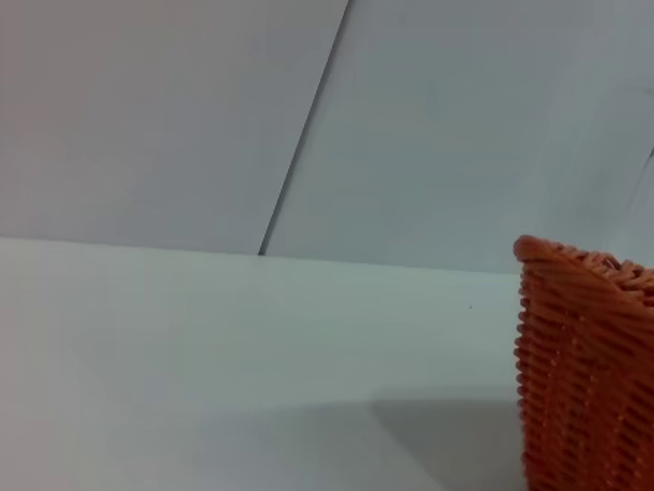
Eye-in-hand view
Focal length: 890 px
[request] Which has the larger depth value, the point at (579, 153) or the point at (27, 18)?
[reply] The point at (579, 153)
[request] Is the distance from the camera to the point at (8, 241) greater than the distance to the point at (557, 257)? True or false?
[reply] True
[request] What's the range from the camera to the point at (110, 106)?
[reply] Roughly 466 mm
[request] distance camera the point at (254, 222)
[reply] Roughly 558 mm
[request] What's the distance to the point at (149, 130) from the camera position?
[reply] Roughly 486 mm
